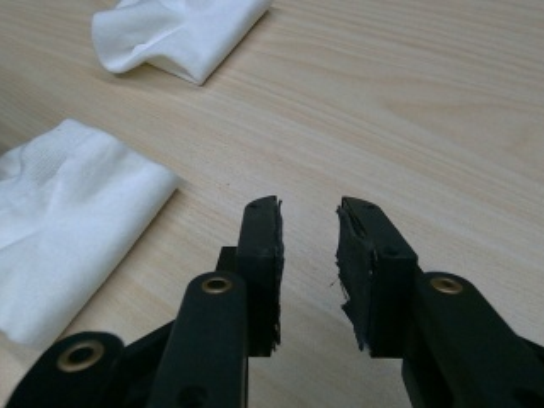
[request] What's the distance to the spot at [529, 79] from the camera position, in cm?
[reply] 18.3 cm or so.
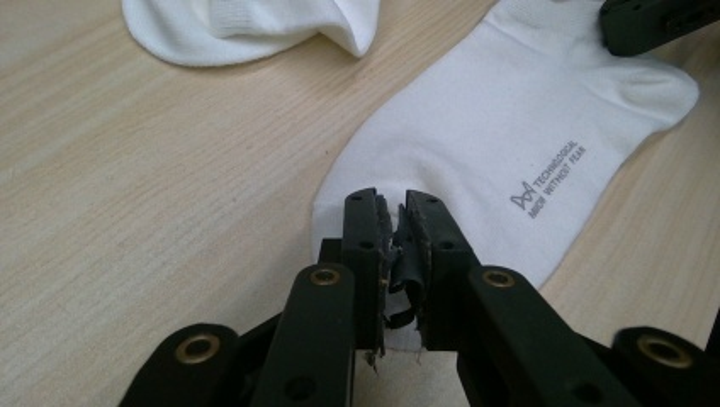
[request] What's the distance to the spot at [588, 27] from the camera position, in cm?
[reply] 17.6 cm or so.
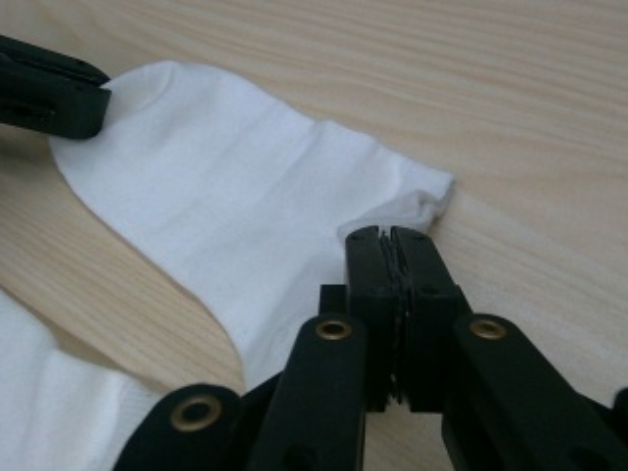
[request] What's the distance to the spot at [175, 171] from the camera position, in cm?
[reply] 17.1 cm or so.
